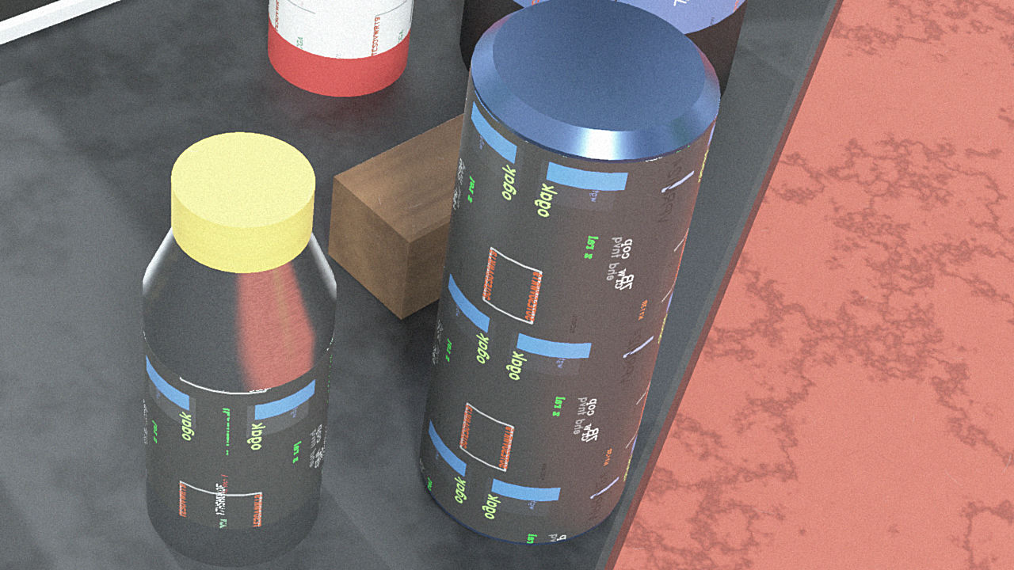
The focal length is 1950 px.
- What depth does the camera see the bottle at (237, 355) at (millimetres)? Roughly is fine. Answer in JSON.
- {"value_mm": 417}
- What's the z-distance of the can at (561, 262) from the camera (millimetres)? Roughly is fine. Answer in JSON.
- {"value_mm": 411}
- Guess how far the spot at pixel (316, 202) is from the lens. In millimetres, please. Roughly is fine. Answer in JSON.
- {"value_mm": 564}
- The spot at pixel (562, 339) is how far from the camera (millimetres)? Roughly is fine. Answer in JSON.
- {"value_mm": 427}
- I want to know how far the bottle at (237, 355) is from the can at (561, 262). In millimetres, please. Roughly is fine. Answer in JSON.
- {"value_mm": 72}
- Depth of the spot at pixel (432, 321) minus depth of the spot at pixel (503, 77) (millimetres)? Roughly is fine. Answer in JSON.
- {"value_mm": 136}
